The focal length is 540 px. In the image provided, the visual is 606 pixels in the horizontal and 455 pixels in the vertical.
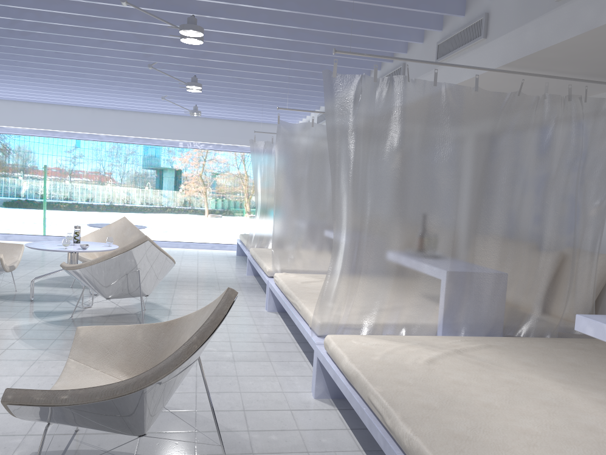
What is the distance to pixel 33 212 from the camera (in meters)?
11.1

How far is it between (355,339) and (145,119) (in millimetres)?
7929

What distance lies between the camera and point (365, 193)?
3133 millimetres

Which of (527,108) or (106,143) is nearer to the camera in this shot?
(527,108)

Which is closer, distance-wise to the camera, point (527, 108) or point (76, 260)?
point (527, 108)

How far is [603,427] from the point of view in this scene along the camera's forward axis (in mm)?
1883

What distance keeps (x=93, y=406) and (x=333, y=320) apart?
5.29 ft

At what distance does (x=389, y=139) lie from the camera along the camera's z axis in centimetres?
310

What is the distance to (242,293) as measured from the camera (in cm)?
609

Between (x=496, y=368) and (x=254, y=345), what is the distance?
79.0 inches

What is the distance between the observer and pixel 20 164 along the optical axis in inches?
434

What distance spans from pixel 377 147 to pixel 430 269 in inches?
31.1

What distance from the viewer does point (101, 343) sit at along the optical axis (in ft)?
8.21

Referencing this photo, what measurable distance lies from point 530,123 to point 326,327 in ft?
5.69

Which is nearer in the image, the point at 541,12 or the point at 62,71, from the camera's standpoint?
the point at 541,12

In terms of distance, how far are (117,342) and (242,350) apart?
59.8 inches

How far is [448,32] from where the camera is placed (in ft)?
13.0

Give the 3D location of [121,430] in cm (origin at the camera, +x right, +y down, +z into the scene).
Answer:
(-66, 74, 196)

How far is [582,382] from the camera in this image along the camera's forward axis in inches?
95.1

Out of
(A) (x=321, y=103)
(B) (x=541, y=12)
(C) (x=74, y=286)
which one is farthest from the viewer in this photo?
(A) (x=321, y=103)

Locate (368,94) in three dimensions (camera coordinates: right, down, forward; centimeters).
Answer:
(37, -76, 309)

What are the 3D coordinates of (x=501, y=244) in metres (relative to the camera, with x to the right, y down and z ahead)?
(1.21, 0.11, 3.29)

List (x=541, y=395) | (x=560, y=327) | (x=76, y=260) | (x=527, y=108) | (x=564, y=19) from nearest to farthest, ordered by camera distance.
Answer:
(x=541, y=395), (x=564, y=19), (x=527, y=108), (x=560, y=327), (x=76, y=260)
